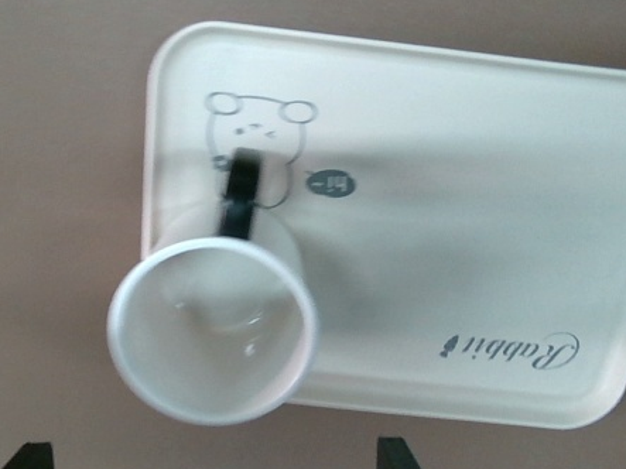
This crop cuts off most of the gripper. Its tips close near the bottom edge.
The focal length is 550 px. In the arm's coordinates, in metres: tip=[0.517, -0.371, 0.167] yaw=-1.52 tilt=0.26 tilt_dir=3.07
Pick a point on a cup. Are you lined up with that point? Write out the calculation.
Cup: at (212, 319)
Spot straight below the gripper: (244, 251)
Gap right in the image ≈ -0.020 m
Gap up in the image ≈ -0.045 m
Image right, in the arm's axes = (cos(yaw), sin(yaw)) = (cos(-1.52), sin(-1.52)) = (0.051, -0.999)
Image up, in the arm's axes = (-sin(yaw), cos(yaw)) = (0.999, 0.051)
Move = gap right * image right + gap up * image up = -0.020 * (0.051, -0.999) + (-0.045) * (0.999, 0.051) = (-0.046, 0.018) m
New position = tip + move = (0.517, -0.371) + (-0.046, 0.018) = (0.471, -0.353) m
Distance to move = sqrt((-0.046)^2 + 0.018^2) = 0.049 m
Lined up (within 0.02 m)? 0.049 >= 0.02, so no
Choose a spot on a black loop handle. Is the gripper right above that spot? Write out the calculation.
Black loop handle: at (243, 178)
Spot straight below the gripper: (244, 251)
Gap right in the image ≈ 0.001 m
Gap up in the image ≈ 0.044 m
Image right, in the arm's axes = (cos(yaw), sin(yaw)) = (cos(-1.52), sin(-1.52)) = (0.051, -0.999)
Image up, in the arm's axes = (-sin(yaw), cos(yaw)) = (0.999, 0.051)
Move = gap right * image right + gap up * image up = 0.001 * (0.051, -0.999) + 0.044 * (0.999, 0.051) = (0.044, 0.001) m
New position = tip + move = (0.517, -0.371) + (0.044, 0.001) = (0.561, -0.370) m
Distance to move = sqrt(0.044^2 + 0.001^2) = 0.044 m
Lined up (within 0.02 m)? 0.044 >= 0.02, so no
